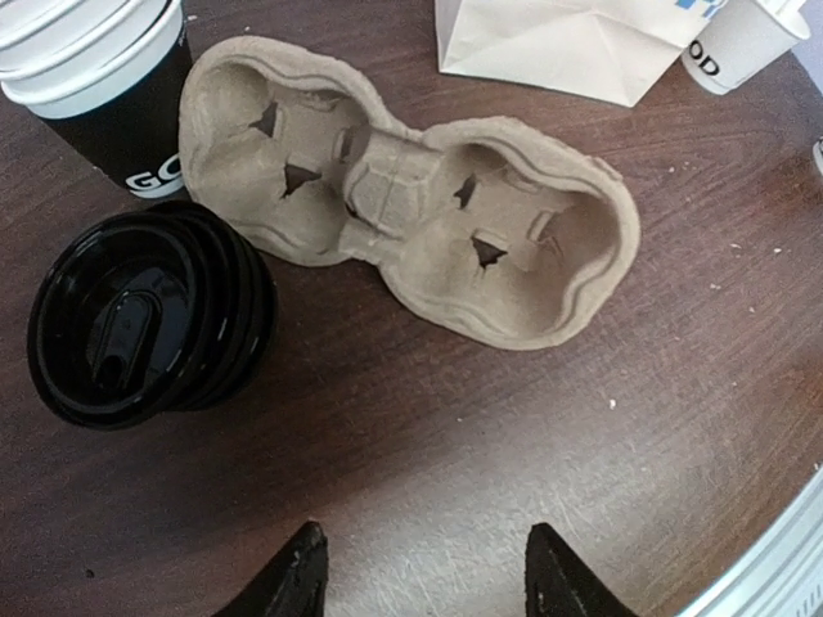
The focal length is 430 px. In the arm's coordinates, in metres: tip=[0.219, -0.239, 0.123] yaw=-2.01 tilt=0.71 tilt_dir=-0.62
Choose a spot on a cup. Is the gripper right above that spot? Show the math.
Cup: at (750, 32)
Spot straight below the gripper: (392, 491)
Gap right in the picture ≈ 0.267 m
Gap up in the picture ≈ 0.312 m
Picture right, in the arm's axes = (cos(yaw), sin(yaw)) = (cos(-2.01), sin(-2.01)) = (-0.425, -0.905)
Picture up, in the arm's axes = (-sin(yaw), cos(yaw)) = (0.905, -0.425)
Move = gap right × picture right + gap up × picture up = 0.267 × (-0.425, -0.905) + 0.312 × (0.905, -0.425) = (0.169, -0.374) m
Goal = tip + move = (0.219, -0.239) + (0.169, -0.374) = (0.388, -0.613) m
Distance to move = √(0.169² + (-0.374)²) = 0.410 m
Lined up (within 0.02 m)? 0.410 ≥ 0.02, so no
